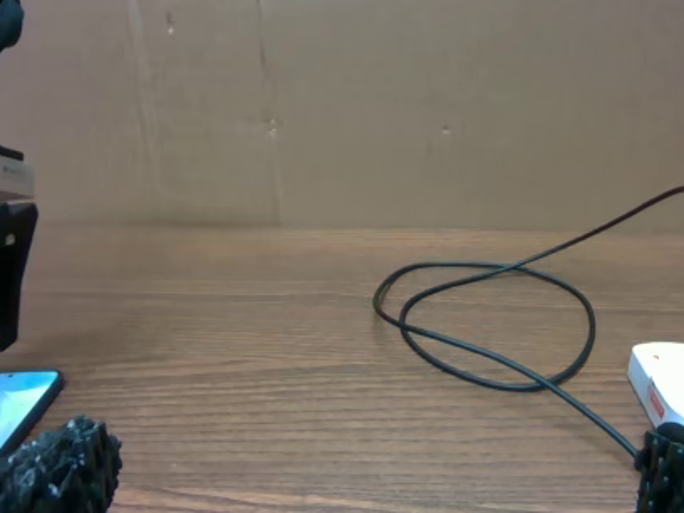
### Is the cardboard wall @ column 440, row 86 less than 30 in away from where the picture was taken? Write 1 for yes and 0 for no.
1

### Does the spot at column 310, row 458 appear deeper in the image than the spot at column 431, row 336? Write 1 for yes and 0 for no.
0

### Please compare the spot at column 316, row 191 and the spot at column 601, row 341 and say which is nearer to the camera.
spot at column 601, row 341

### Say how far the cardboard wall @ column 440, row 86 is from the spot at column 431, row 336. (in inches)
11.0

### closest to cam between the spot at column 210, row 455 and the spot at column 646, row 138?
spot at column 210, row 455

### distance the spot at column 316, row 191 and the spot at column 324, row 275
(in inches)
5.3

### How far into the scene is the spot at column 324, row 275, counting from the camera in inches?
21.1

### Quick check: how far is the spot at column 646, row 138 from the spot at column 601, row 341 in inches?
10.4

